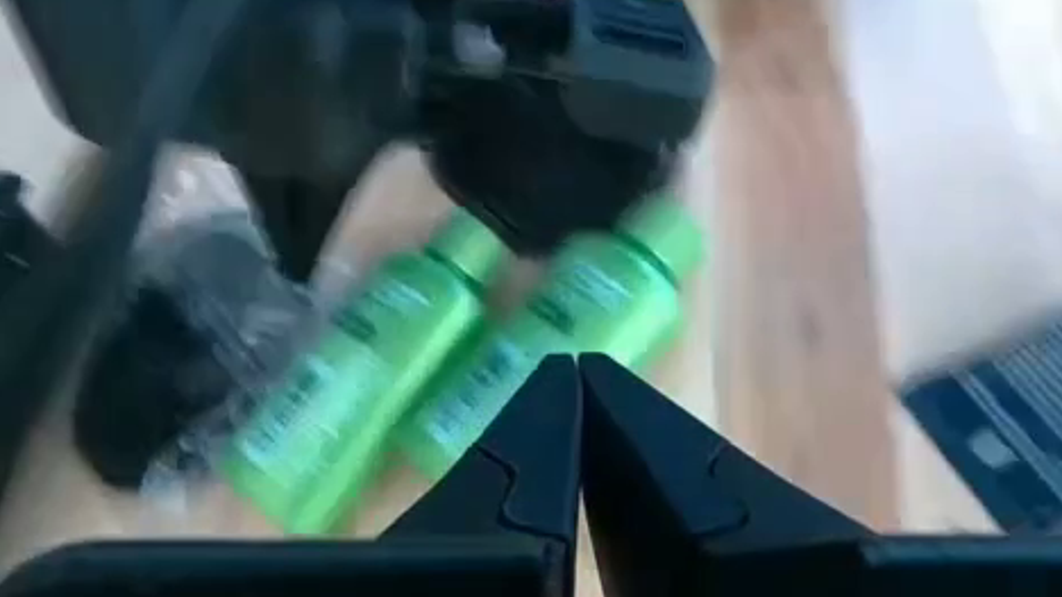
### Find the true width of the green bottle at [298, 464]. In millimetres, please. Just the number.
31

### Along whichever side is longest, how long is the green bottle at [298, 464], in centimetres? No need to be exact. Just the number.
10

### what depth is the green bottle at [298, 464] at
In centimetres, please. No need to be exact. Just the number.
19

